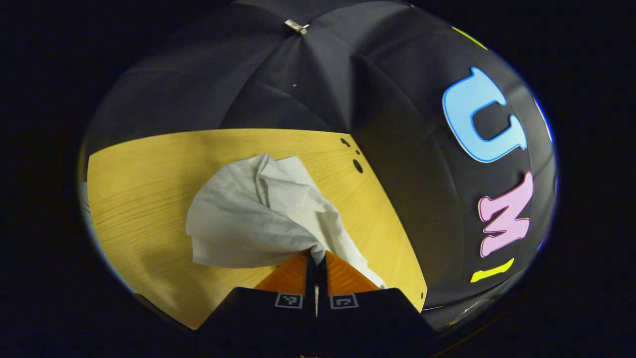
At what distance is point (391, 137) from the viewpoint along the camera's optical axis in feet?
1.685

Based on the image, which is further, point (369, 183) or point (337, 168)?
point (369, 183)

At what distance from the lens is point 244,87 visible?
42.8 cm

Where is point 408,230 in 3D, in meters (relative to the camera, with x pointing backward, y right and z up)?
(-0.606, 0.409, -0.255)

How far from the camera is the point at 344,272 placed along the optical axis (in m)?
0.089

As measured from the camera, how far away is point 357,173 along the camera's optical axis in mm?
478

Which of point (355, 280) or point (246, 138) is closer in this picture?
point (355, 280)

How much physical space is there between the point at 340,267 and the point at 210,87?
62.3cm

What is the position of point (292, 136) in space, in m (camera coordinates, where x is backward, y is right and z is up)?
(-0.309, -0.051, 0.104)

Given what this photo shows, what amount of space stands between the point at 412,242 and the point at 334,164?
596mm

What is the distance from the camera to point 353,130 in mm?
621

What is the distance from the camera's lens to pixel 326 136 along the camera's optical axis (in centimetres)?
43.9

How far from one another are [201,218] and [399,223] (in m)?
0.689

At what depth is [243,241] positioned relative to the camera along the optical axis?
0.370 ft

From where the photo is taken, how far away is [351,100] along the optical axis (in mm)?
531

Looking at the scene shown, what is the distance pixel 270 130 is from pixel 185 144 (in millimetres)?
156

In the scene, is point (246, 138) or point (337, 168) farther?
point (337, 168)
